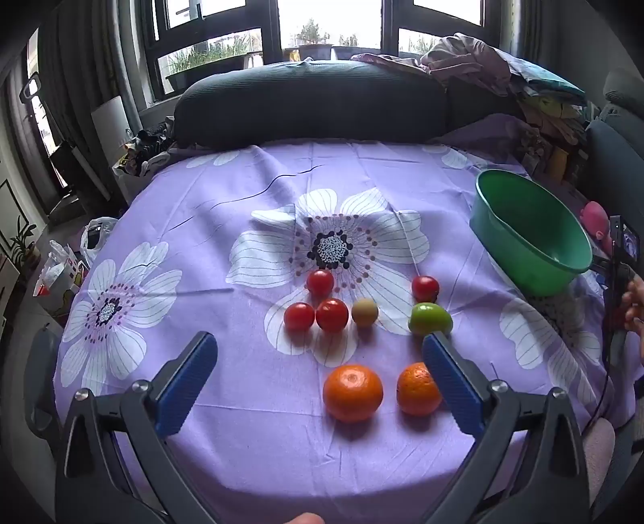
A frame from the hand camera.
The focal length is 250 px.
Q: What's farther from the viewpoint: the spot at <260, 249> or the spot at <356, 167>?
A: The spot at <356, 167>
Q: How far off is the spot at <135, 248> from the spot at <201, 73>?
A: 117.7 cm
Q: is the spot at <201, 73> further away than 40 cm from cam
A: Yes
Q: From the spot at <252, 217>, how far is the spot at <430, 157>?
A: 39.9 cm
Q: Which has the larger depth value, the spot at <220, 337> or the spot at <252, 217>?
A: The spot at <252, 217>
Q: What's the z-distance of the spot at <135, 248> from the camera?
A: 30.8 cm
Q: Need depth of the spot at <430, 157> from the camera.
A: 46.2 cm
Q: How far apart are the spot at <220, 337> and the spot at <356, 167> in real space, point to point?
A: 36.0 cm
